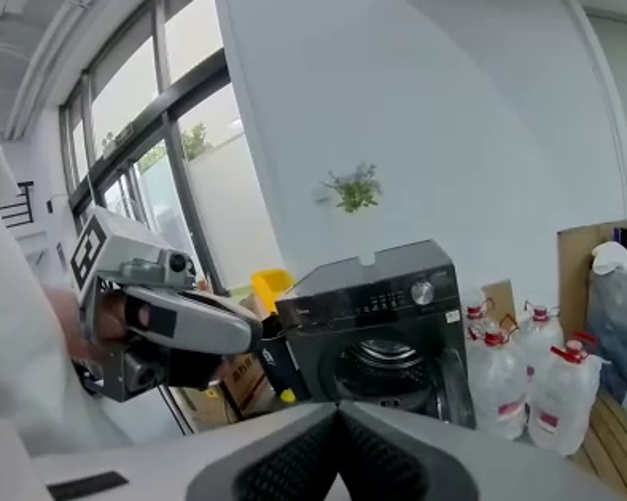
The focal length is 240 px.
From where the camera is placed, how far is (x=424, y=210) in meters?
1.246

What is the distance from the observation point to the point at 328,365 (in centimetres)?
78.3

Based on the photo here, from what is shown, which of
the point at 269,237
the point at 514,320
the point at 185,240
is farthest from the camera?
the point at 185,240

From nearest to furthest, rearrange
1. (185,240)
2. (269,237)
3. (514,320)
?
(514,320), (269,237), (185,240)

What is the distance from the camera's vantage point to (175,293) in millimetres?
186

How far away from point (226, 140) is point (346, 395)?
6.739ft

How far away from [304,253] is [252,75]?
124.5cm

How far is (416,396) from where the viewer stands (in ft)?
2.484

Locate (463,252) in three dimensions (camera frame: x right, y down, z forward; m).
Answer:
(0.829, -0.012, 1.197)

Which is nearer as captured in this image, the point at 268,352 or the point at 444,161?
the point at 444,161

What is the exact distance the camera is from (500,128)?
1.048 metres

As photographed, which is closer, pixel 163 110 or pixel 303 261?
pixel 303 261

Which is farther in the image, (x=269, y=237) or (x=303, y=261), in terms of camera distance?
(x=269, y=237)

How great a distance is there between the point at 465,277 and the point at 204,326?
1.413m

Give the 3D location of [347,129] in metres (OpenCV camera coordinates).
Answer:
(0.182, -0.692, 1.326)

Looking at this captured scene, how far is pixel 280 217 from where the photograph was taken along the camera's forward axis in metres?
1.538

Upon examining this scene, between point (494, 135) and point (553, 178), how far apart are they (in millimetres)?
419

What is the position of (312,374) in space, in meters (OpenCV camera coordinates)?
(-0.009, 0.451, 0.809)

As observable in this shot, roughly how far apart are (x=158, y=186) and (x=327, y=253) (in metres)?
2.035

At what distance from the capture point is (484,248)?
3.788ft

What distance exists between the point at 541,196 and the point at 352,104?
118.0cm

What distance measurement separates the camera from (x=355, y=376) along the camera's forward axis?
89.8cm

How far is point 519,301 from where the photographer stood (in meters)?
1.105
